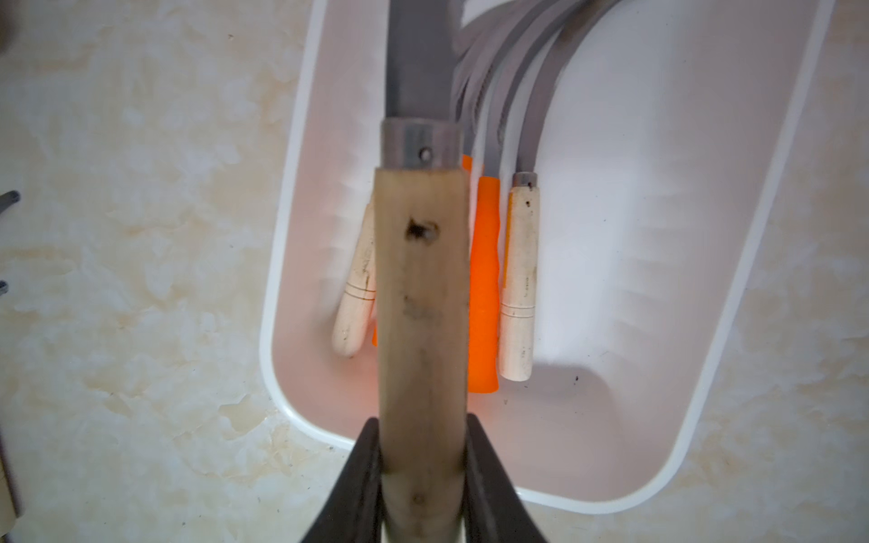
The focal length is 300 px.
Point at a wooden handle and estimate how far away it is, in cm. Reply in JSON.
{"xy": [421, 198], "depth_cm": 6.1}
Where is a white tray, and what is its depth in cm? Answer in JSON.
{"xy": [674, 114], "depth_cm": 21.1}
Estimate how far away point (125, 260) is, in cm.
25.6
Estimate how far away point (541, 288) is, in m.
0.23
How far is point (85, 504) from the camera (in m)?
0.27
